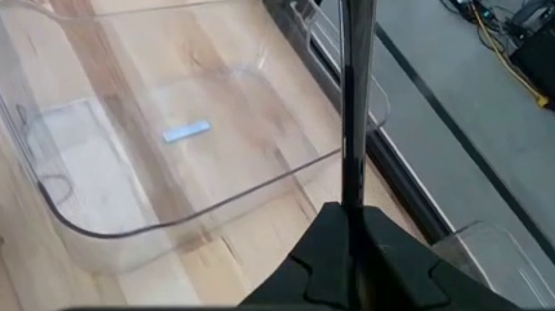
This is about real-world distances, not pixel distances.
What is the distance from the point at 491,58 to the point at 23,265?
2837 millimetres

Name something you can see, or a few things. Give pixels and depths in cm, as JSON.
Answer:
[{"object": "thin black utensil", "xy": [356, 72], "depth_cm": 9.1}]

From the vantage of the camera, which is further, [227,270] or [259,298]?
[227,270]

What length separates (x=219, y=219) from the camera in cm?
35.4

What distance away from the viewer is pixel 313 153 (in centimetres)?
42.6

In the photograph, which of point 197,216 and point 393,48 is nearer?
point 197,216

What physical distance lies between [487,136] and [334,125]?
6.383ft

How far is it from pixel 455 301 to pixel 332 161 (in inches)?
14.72

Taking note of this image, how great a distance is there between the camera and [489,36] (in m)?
2.72

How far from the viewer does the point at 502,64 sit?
258.1cm

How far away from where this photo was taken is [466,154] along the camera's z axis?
6.436 ft

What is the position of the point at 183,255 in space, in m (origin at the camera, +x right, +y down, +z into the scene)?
(-0.072, 0.077, 0.331)

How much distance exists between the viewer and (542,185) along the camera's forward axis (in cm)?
204.7

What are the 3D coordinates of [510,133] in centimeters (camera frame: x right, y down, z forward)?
(128.8, -12.4, 220.1)

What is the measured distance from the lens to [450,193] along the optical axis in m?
1.78

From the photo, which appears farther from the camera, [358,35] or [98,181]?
[98,181]

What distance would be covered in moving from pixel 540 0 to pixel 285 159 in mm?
3142

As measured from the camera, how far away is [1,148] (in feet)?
1.07
